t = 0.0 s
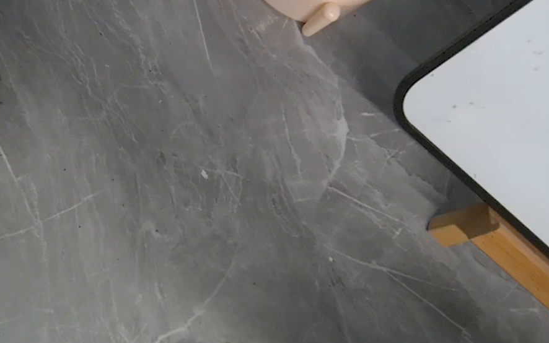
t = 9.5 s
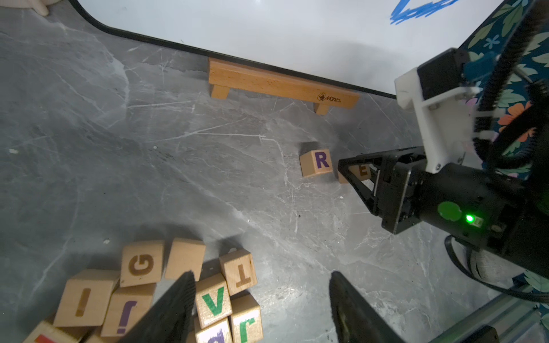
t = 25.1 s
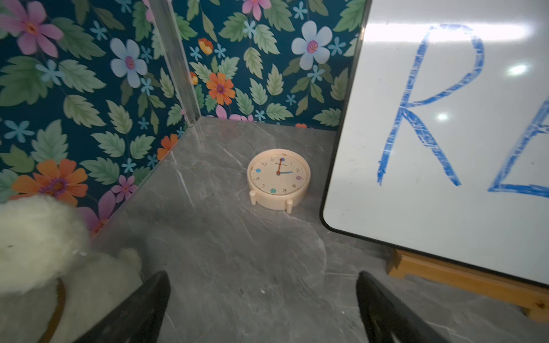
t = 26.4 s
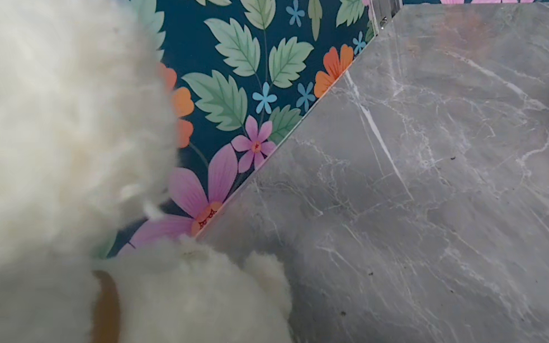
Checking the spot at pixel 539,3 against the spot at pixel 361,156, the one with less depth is the spot at pixel 361,156.
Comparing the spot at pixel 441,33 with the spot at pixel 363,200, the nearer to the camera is the spot at pixel 363,200.
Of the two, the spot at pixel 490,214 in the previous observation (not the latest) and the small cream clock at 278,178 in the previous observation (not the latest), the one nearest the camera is the spot at pixel 490,214 in the previous observation (not the latest).
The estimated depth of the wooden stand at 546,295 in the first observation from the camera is 13 inches.
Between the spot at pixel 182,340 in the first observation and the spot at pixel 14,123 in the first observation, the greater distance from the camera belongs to the spot at pixel 182,340 in the first observation.
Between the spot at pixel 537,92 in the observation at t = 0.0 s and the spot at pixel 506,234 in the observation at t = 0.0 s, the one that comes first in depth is the spot at pixel 537,92 in the observation at t = 0.0 s.
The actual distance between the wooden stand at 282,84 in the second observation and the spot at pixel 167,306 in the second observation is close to 8 inches.
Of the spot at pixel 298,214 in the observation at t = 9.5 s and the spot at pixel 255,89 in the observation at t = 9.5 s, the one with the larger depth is the spot at pixel 298,214 in the observation at t = 9.5 s.
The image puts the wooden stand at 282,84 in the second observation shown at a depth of 8 inches.
